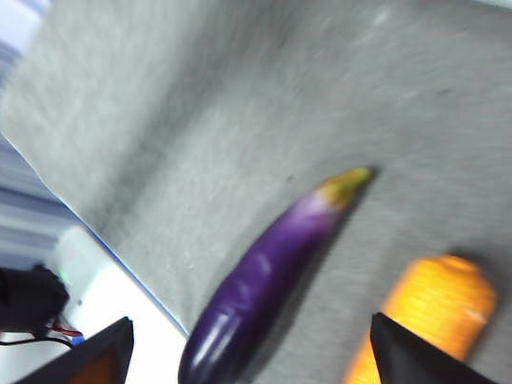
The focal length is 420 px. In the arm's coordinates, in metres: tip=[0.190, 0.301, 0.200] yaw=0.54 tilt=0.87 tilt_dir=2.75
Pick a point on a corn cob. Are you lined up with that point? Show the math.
Corn cob: at (440, 307)
Going straight down, the gripper lands at: (416, 343)
Gap right in the picture ≈ 0.023 m
Gap up in the picture ≈ 0.018 m
Picture right, in the arm's axes = (cos(yaw), sin(yaw)) = (cos(0.54), sin(0.54)) = (0.858, 0.514)
Picture up, in the arm's axes = (-sin(yaw), cos(yaw)) = (-0.514, 0.858)
Move = gap right × picture right + gap up × picture up = 0.023 × (0.858, 0.514) + 0.018 × (-0.514, 0.858) = (0.010, 0.027) m
Goal = tip + move = (0.190, 0.301) + (0.010, 0.027) = (0.200, 0.328) m
Distance to move = √(0.010² + 0.027²) = 0.029 m
Lined up (within 0.02 m)? 0.029 ≥ 0.02, so no
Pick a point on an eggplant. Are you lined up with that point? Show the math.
Eggplant: at (264, 288)
Going straight down, the gripper lands at: (416, 343)
Gap right in the picture ≈ -0.085 m
Gap up in the picture ≈ 0.035 m
Picture right, in the arm's axes = (cos(yaw), sin(yaw)) = (cos(0.54), sin(0.54)) = (0.858, 0.514)
Picture up, in the arm's axes = (-sin(yaw), cos(yaw)) = (-0.514, 0.858)
Move = gap right × picture right + gap up × picture up = -0.085 × (0.858, 0.514) + 0.035 × (-0.514, 0.858) = (-0.091, -0.014) m
Goal = tip + move = (0.190, 0.301) + (-0.091, -0.014) = (0.099, 0.287) m
Distance to move = √((-0.091)² + (-0.014)²) = 0.092 m
Lined up (within 0.02 m)? 0.092 ≥ 0.02, so no
